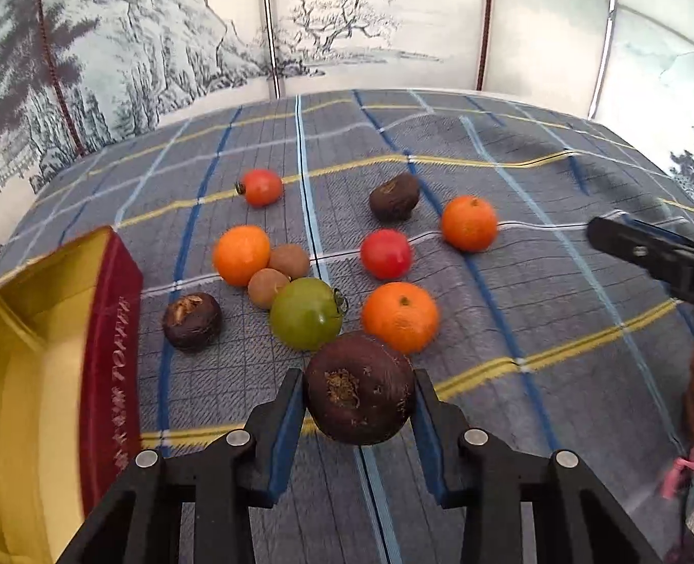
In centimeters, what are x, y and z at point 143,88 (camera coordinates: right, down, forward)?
(-43.9, -42.2, 48.0)

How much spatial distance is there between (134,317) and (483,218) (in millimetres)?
243

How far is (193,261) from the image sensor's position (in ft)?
0.715

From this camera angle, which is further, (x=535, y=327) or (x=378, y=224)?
(x=378, y=224)

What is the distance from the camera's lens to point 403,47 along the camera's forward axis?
0.563 meters

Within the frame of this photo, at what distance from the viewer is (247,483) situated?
0.204 ft

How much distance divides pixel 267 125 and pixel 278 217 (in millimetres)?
239

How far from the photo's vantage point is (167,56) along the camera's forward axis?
0.452m

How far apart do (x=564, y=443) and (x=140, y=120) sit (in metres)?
0.839

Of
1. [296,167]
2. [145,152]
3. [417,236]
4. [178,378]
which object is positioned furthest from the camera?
[145,152]

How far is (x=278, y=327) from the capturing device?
0.145 meters

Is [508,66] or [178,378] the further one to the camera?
[508,66]

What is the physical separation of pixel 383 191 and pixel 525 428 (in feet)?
0.588

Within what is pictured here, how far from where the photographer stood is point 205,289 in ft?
0.651

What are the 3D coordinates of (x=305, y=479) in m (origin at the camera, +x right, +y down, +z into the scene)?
(-0.019, 0.088, 0.121)

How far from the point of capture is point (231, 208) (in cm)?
26.2

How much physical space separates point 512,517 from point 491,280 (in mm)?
170

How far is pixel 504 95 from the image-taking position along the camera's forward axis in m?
0.554

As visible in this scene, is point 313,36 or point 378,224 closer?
point 378,224

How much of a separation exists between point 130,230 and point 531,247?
1.180ft

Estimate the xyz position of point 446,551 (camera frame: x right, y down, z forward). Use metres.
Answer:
(0.042, 0.116, 0.094)

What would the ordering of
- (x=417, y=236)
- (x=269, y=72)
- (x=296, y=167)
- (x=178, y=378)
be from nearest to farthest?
(x=178, y=378), (x=417, y=236), (x=296, y=167), (x=269, y=72)

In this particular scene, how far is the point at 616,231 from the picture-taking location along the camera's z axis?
0.118 metres
